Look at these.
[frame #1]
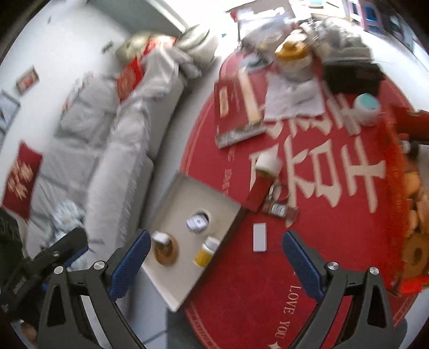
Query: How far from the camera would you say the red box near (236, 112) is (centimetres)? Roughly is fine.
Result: 39 centimeters
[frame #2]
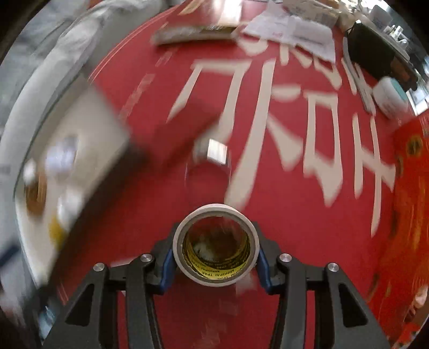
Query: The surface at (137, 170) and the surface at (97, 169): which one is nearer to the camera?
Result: The surface at (97, 169)
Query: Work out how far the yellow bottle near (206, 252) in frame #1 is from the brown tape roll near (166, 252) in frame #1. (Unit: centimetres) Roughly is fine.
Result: 13 centimeters
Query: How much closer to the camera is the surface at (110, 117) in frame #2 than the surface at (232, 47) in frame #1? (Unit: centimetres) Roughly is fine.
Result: 140 centimeters
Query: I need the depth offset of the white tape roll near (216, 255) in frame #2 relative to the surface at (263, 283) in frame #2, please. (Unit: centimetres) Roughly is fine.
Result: 5 centimeters
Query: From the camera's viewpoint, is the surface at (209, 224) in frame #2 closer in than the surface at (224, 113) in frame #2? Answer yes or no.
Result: Yes
